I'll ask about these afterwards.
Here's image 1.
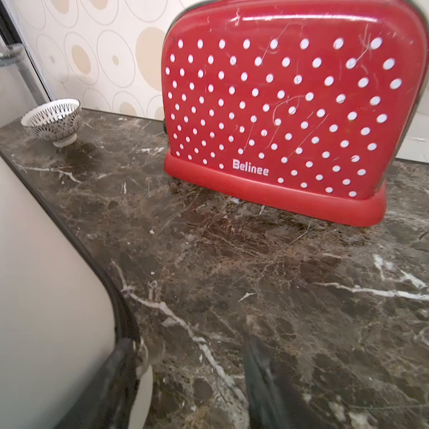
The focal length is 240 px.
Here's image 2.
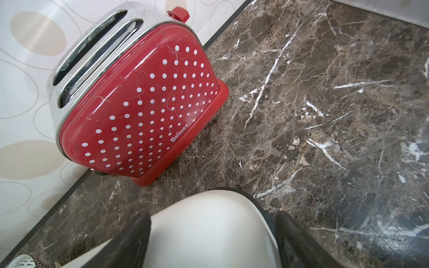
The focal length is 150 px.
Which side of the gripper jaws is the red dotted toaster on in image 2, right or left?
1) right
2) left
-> 2
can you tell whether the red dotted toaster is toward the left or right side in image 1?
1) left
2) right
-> 2
